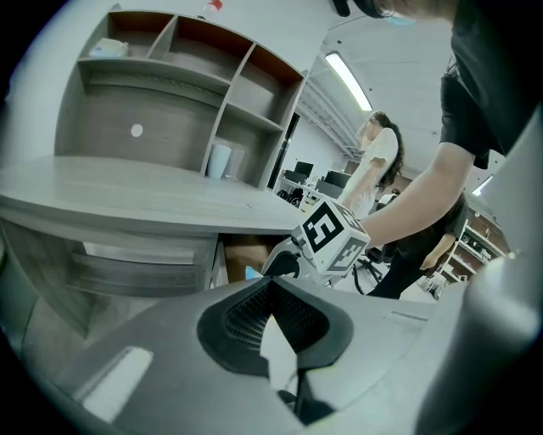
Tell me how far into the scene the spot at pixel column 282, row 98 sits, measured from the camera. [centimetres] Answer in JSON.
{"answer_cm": 49}
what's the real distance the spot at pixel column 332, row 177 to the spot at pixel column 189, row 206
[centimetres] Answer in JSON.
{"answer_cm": 282}
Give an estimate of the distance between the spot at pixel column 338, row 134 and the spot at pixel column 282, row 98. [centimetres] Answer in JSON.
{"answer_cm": 436}
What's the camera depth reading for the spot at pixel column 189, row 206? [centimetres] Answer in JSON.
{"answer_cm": 19}
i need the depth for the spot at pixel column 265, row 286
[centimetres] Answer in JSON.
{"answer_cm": 9}
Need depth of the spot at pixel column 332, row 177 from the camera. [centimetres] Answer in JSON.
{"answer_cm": 251}
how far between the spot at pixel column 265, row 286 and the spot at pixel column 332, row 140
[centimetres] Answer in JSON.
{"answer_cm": 521}
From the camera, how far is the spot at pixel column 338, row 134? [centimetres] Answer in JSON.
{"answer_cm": 361}
